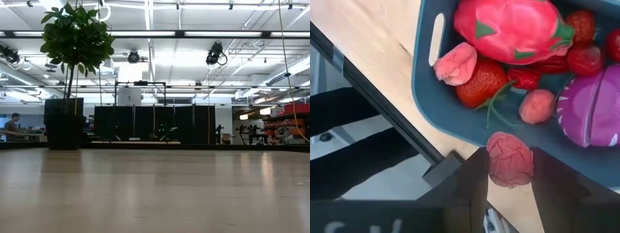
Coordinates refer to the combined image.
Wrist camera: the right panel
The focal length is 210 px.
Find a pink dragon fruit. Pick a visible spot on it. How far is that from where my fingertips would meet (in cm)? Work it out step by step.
Where the fingertips would meet: at (511, 153), depth ≈ 10.9 cm
Pink dragon fruit: at (508, 26), depth ≈ 11.8 cm
Ahead = object depth - fingertip depth = 11.8 - 10.9 = 0.9 cm
Right of the fingertips ≈ -0.1 cm
Down from the fingertips ≈ -7.0 cm
Straight-line distance = √(ahead² + right² + down²) = √(0.9² + (-0.1)² + (-7.0)²) = 7.1 cm
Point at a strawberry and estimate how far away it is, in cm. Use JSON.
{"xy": [479, 82], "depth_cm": 14.8}
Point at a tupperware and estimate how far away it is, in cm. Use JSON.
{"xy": [448, 106], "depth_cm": 15.3}
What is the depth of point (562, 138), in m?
0.160
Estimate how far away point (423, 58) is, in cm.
13.0
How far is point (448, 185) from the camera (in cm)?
6.5
